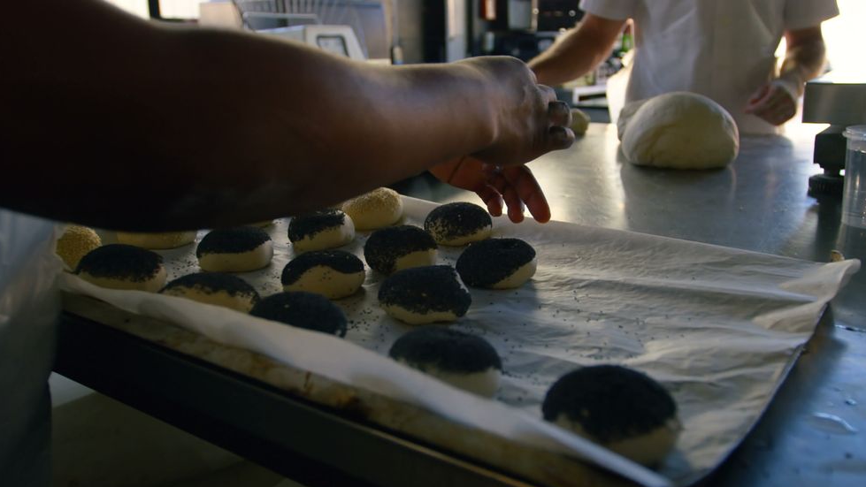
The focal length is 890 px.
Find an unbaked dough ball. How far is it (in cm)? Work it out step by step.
Pixel: (616, 411)
Edge pixels: (550, 387), (678, 434)
Span in pixels = √((678 - 550)² + (434 - 387)²) = 136 px
Actual span ≈ 9.1 cm
Distance = focal length × actual span / span in pixels = 890 × 9.1 / 136 = 59.6 cm
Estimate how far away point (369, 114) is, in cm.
58.4
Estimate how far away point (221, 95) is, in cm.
54.0
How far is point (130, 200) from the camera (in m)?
0.535
